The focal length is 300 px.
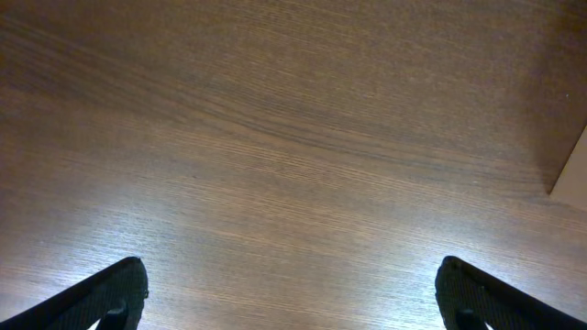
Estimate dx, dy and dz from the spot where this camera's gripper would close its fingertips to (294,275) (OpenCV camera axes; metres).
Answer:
(0.001, 0.081, 0.217)

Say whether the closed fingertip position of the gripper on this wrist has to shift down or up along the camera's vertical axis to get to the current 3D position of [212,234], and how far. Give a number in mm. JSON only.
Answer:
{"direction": "down", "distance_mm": 36}

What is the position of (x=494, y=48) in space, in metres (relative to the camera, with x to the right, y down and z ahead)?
(0.180, -0.106, 0.266)

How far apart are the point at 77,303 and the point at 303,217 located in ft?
0.79

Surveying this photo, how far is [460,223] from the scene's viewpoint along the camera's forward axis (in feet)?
0.99

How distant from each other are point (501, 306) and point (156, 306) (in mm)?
341

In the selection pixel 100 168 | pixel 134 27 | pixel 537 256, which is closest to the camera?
pixel 134 27

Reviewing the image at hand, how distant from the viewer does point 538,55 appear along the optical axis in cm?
26.7

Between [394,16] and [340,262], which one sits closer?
[394,16]

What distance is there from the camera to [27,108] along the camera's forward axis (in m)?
0.27

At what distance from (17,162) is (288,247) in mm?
275

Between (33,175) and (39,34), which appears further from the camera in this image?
(33,175)

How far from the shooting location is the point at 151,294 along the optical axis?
31.5cm

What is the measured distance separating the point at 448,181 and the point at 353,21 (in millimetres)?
177

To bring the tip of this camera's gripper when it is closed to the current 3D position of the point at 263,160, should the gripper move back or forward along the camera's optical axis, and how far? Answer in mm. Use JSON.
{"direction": "forward", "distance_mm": 190}

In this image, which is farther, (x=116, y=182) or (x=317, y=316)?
(x=317, y=316)

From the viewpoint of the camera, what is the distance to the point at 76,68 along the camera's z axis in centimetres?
26.6

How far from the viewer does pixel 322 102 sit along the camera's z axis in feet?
0.90

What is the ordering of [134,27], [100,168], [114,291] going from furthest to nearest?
[100,168], [134,27], [114,291]

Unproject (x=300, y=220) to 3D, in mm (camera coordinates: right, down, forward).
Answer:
(5, 55, 299)

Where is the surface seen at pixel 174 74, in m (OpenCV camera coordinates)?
(-0.109, -0.082, 0.268)

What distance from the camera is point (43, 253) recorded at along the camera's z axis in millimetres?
304

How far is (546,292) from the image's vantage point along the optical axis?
12.59 inches

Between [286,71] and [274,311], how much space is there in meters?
0.25

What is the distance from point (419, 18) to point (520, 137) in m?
0.15

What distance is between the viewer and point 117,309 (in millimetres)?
81

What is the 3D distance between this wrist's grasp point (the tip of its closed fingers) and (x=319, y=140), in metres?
0.20
